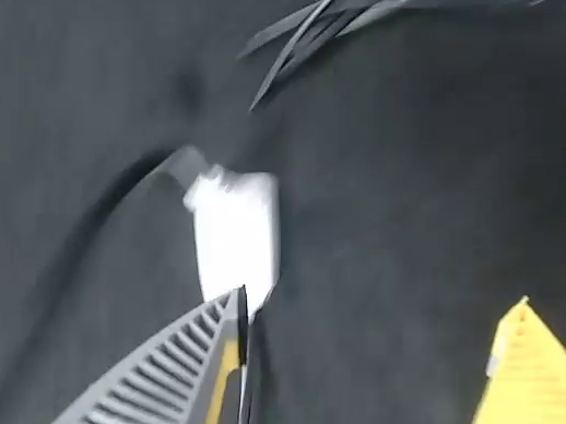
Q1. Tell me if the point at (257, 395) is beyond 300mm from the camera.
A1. No

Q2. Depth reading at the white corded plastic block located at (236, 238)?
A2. 230mm

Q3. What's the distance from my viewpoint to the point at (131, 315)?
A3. 250mm

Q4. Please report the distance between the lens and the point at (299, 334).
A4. 229mm

